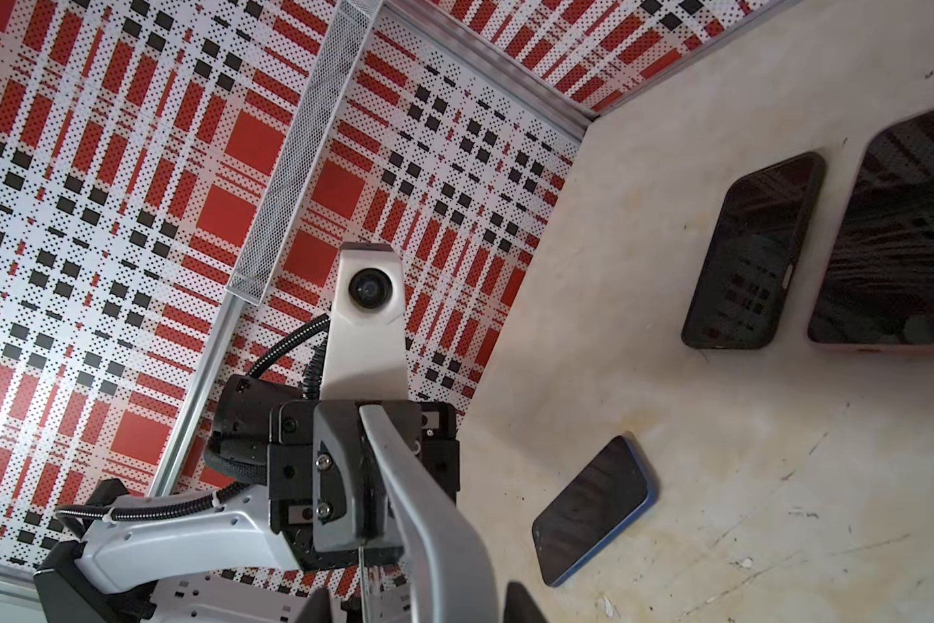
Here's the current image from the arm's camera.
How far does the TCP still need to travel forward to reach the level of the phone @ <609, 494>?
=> Around 242 mm.
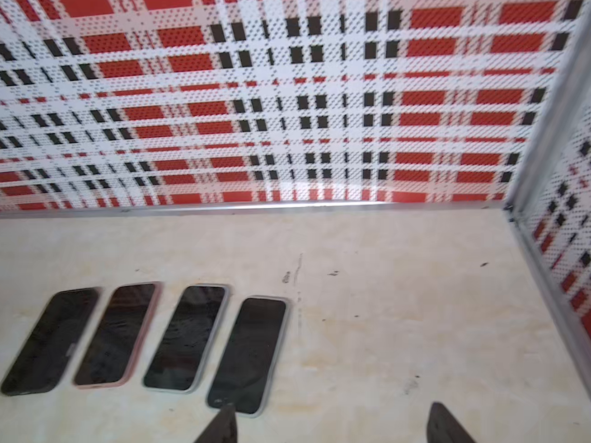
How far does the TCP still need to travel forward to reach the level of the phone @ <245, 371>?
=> Around 217 mm.
